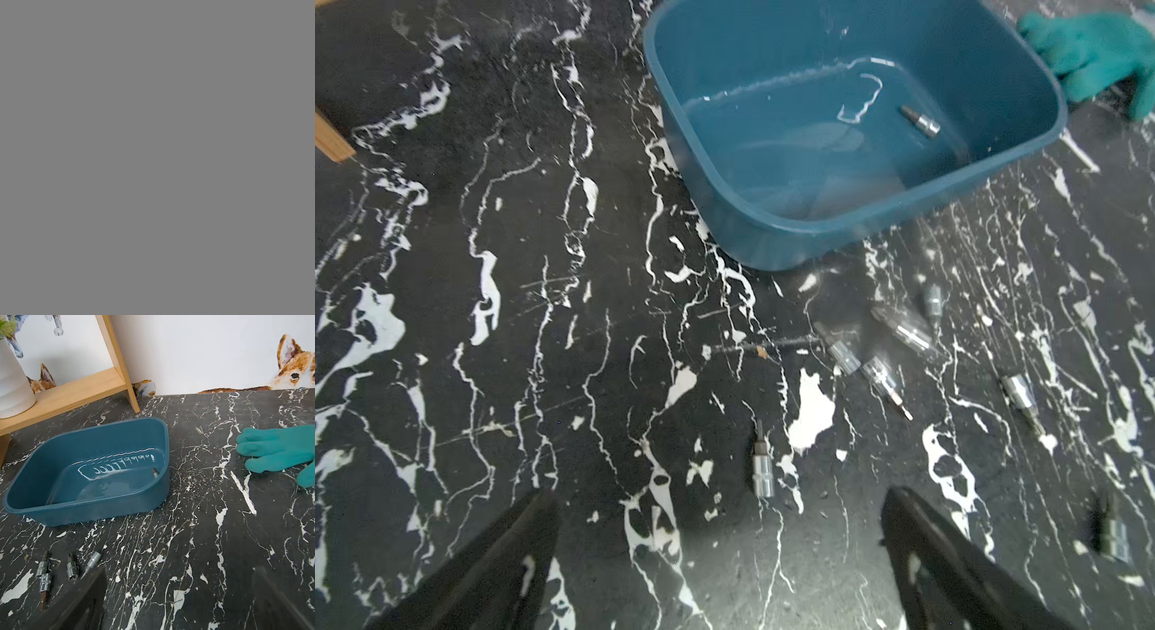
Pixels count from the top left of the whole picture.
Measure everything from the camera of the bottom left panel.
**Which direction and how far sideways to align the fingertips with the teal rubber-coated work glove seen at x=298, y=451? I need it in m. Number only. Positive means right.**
+0.186

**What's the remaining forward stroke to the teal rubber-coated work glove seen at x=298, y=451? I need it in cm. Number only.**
20.5

